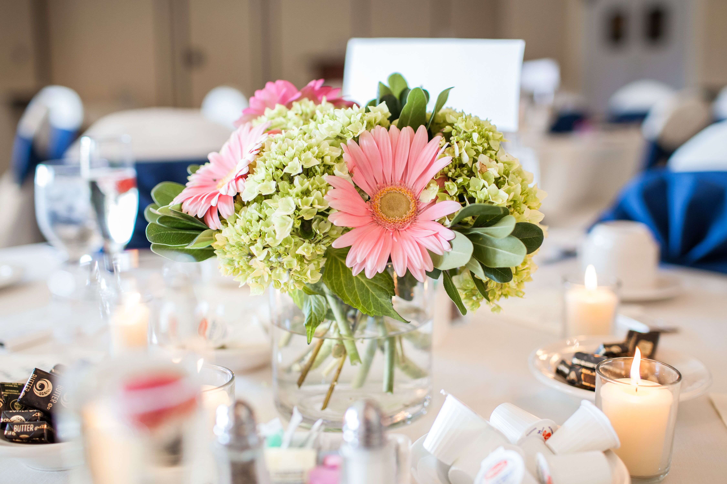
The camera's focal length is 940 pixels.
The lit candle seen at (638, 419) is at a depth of 697 mm.
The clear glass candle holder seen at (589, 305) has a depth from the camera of 940 mm.
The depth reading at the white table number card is 940 mm.
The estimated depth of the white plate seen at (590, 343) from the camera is 885 mm.
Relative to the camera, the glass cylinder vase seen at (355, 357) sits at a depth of 762 mm.
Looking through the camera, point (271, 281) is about 700 mm away.
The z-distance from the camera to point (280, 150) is 683 mm.
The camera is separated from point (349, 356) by 764 mm.
